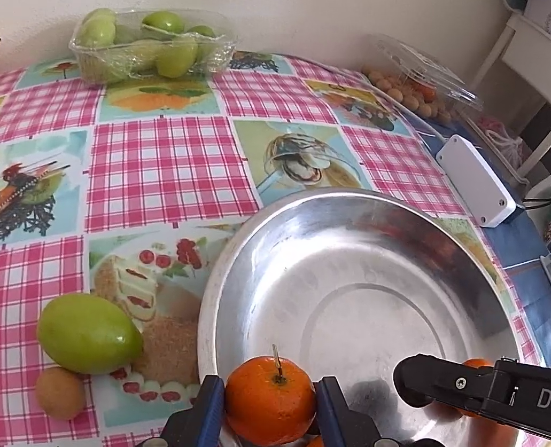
The 3D distance between the spot at pixel [28, 297] and the spot at pixel [232, 392] comes to 14.4 cm.
From the lens, the spot at pixel [461, 155] is about 36.3 cm away.
The spot at pixel [380, 166] lies at roughly 33.3 cm from the camera.
